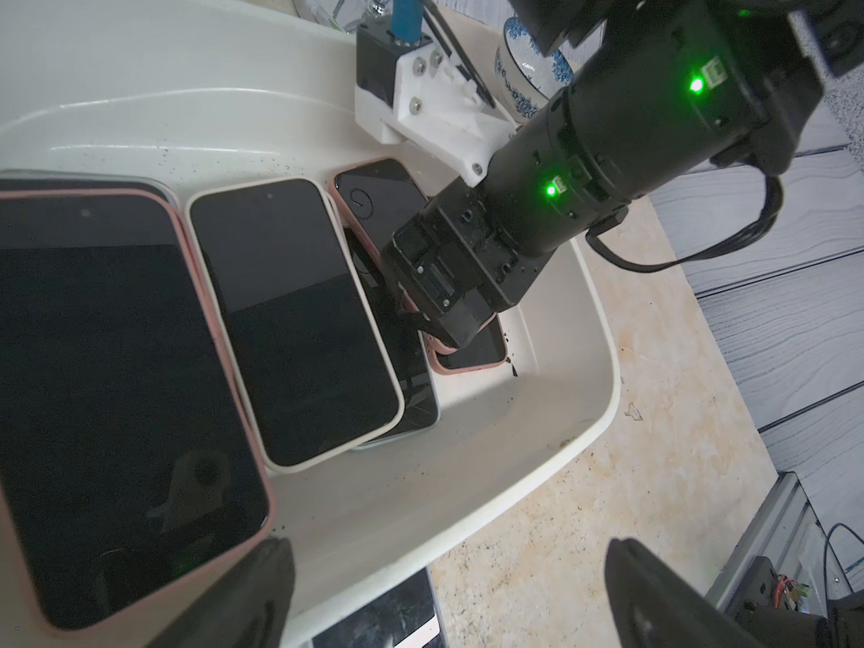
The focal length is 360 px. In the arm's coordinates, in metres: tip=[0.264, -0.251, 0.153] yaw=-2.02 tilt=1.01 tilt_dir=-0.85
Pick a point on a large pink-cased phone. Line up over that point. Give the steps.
Large pink-cased phone: at (75, 393)
Where the gripper would land: (322, 534)
Offset right in the picture ≈ -0.099 m
Offset up in the picture ≈ 0.044 m
Picture right, in the arm's axes = (cos(yaw), sin(yaw)) = (cos(-2.02), sin(-2.02)) = (-0.434, -0.901)
Picture up, in the arm's axes = (-sin(yaw), cos(yaw)) = (0.901, -0.434)
Move = offset right × picture right + offset up × picture up = -0.099 × (-0.434, -0.901) + 0.044 × (0.901, -0.434) = (0.083, 0.070) m
Target = tip + move = (0.264, -0.251) + (0.083, 0.070) = (0.347, -0.181) m
Length of the move = √(0.083² + 0.070²) = 0.109 m
Lined up before moving (within 0.02 m)? 0.109 ≥ 0.02, so no
